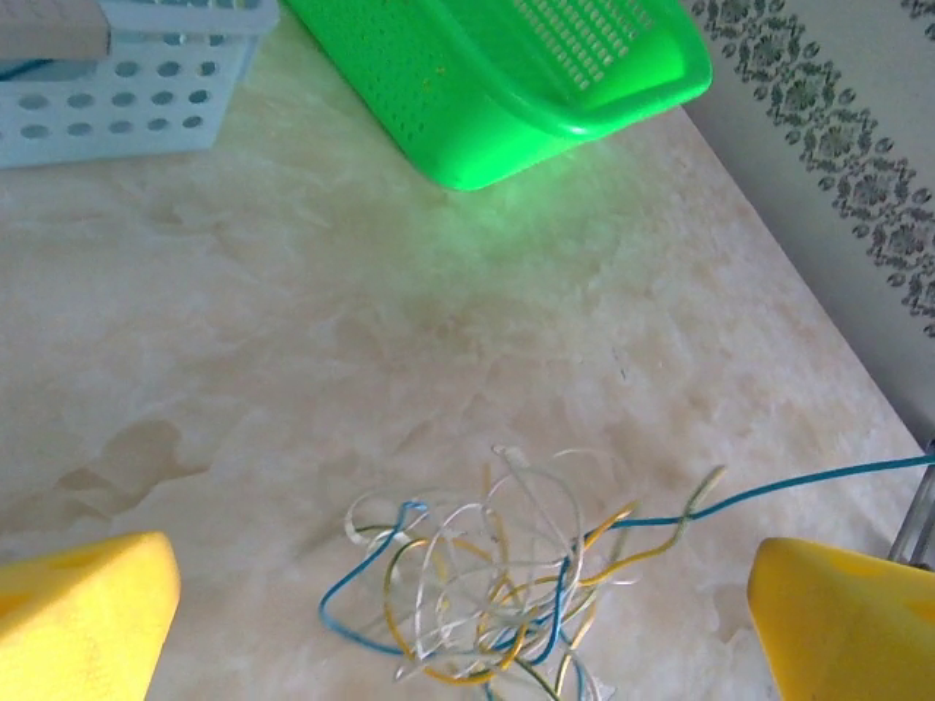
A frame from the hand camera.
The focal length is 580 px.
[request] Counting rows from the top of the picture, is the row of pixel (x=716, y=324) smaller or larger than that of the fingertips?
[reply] smaller
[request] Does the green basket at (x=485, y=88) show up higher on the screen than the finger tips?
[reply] yes
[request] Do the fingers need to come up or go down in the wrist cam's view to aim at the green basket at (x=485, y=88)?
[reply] up
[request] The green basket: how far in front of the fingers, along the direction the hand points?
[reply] 0.208 m
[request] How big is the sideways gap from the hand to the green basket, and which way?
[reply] 0.010 m right
